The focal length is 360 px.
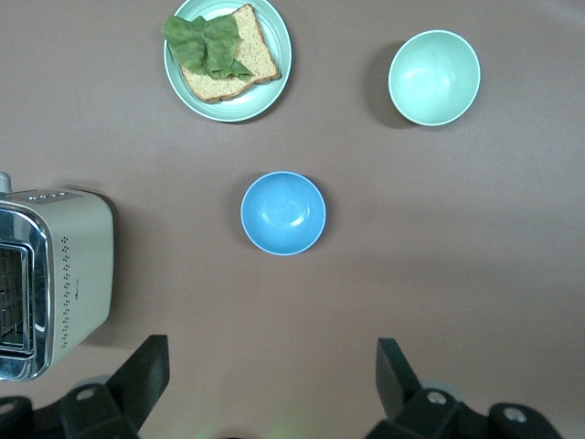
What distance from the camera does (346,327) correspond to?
0.650 meters

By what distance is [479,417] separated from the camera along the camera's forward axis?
4.06 inches

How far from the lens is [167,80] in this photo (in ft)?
1.891

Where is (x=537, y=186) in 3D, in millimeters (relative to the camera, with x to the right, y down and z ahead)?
(410, -63, 596)

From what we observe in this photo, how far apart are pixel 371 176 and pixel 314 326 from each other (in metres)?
0.289

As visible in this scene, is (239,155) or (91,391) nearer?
(91,391)

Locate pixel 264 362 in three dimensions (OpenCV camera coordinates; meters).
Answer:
(-0.058, 0.262, 0.666)

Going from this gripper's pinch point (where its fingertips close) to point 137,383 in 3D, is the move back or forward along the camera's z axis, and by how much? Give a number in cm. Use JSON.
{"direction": "back", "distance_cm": 4.2}

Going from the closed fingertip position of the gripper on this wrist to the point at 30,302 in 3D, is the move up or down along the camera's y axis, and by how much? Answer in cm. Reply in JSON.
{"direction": "down", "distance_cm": 4.2}

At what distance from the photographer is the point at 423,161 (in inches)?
23.36

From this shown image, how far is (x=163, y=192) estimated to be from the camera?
611 mm

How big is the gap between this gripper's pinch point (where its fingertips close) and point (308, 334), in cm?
51.1

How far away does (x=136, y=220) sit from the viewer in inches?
24.42

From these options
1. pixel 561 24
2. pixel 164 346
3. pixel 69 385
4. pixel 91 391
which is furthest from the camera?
pixel 69 385

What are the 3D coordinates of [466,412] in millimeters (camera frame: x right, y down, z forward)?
(51, 56, 105)

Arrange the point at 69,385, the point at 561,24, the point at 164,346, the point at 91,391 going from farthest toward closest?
the point at 69,385 > the point at 561,24 > the point at 164,346 > the point at 91,391

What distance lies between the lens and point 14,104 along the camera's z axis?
58.7 centimetres

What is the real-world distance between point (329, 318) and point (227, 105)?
41.1 cm

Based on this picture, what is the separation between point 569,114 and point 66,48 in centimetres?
82.8

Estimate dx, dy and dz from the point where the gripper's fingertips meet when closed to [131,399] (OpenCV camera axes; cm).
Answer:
(-4.5, -0.3, -4.6)

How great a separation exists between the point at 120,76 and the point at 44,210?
0.255 metres

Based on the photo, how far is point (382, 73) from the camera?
22.40 inches

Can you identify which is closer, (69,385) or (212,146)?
(212,146)

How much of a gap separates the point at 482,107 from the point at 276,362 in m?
0.573

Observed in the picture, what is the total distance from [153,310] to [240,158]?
0.323 metres

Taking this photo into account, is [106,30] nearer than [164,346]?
No

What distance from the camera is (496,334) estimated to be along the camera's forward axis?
646 millimetres
